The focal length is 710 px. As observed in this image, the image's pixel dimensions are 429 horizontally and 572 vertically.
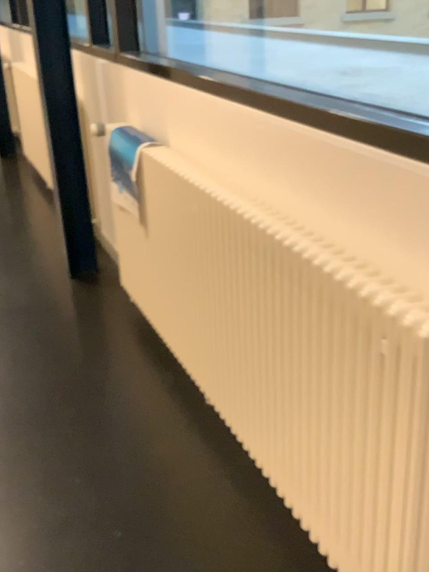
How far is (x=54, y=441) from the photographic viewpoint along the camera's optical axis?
2.36m

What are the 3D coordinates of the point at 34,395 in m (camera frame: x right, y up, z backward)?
(-0.67, -0.41, -2.64)

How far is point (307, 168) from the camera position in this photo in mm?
1672

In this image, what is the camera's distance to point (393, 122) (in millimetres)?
1424

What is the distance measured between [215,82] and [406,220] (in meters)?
1.12

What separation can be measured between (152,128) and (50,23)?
0.90 metres

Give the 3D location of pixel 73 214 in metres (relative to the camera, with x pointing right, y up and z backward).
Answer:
(-0.73, 0.37, -3.68)

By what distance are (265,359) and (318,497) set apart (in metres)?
0.38

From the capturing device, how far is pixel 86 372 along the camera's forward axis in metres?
2.78

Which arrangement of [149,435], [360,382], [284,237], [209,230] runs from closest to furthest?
[360,382] < [284,237] < [209,230] < [149,435]

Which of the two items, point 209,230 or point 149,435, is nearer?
point 209,230

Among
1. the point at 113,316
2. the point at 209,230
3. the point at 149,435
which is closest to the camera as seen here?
the point at 209,230

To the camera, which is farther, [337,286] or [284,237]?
[284,237]

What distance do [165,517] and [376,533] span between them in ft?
2.41

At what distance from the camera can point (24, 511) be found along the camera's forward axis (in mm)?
2036

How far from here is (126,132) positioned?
3.04m

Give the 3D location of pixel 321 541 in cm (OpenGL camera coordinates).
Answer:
(26, -63, -173)

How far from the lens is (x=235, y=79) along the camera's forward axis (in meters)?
2.23

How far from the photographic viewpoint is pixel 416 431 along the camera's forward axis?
48.6 inches

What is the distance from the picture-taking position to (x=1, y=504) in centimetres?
207

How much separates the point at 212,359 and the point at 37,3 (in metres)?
1.98

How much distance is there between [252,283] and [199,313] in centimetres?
51
